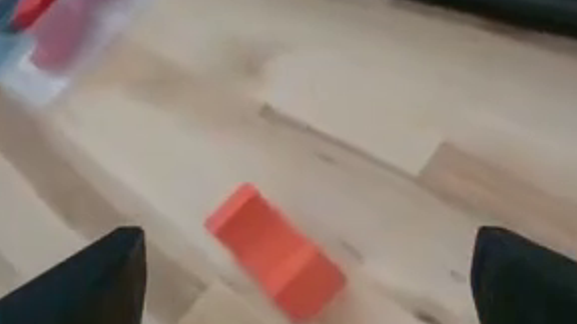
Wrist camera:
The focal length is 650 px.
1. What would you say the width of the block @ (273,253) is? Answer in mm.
31
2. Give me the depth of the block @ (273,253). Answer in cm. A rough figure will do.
30
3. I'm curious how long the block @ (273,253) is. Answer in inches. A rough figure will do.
3
